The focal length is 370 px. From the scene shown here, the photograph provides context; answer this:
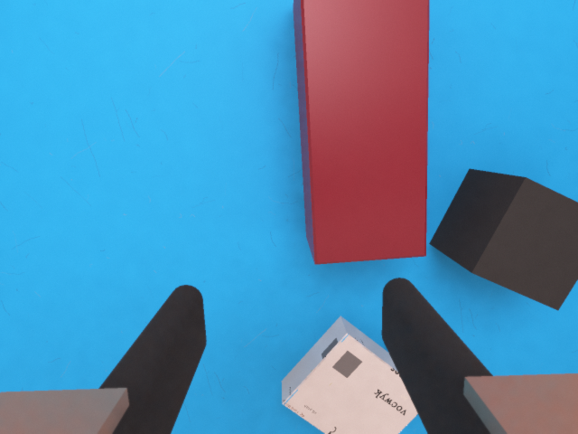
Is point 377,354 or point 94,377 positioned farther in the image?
point 94,377

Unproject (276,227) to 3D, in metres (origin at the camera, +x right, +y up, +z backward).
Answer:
(-0.008, -0.007, -0.245)

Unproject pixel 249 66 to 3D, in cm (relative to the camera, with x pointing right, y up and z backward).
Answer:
(-2.4, 9.2, -22.4)

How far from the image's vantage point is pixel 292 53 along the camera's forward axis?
0.22m

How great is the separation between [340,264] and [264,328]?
0.234ft

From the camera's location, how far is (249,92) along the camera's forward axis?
22.7 cm

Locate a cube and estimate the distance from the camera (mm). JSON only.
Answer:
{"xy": [513, 235], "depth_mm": 193}

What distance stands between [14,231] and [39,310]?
0.184ft

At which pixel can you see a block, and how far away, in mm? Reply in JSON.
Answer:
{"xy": [363, 127], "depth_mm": 177}

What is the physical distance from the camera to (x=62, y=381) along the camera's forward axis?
0.26m

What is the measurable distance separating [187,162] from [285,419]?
0.20 meters

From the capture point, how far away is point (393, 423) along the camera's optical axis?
0.25 metres

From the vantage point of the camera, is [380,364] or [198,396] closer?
[380,364]

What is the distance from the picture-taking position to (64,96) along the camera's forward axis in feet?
0.73

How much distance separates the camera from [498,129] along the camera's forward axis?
237 millimetres

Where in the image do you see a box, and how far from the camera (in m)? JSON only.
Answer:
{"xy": [348, 385], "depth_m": 0.243}

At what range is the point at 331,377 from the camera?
24.2 cm

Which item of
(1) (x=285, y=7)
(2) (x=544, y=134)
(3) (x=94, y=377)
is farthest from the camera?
(3) (x=94, y=377)

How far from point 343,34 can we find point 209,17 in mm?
94

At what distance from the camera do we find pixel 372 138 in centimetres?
17.8
